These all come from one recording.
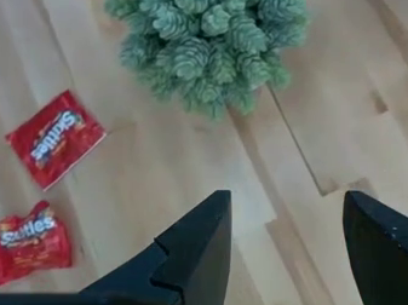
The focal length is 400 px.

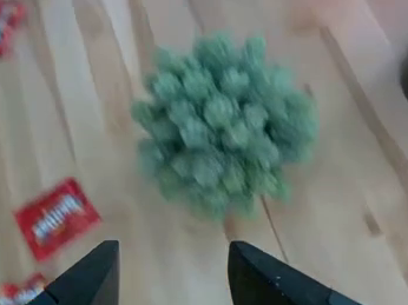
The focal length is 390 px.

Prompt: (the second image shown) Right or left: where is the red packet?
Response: left

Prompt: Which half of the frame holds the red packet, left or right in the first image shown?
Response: left

